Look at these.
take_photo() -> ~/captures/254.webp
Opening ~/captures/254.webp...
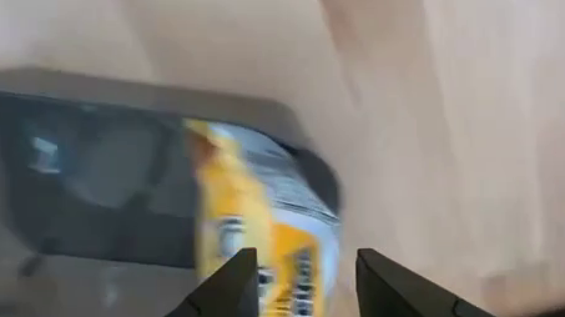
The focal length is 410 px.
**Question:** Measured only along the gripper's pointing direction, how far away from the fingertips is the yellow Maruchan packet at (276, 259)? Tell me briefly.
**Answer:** 0.039 m more.

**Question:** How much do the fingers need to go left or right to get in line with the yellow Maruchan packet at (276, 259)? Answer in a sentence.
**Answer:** It comes to 0.010 m left.

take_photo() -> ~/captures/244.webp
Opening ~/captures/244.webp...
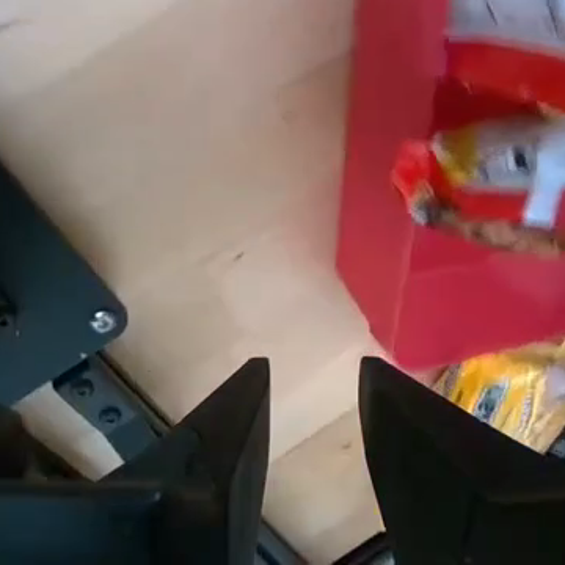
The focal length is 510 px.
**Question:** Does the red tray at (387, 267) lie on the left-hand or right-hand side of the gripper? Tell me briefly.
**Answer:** Confirmed: right.

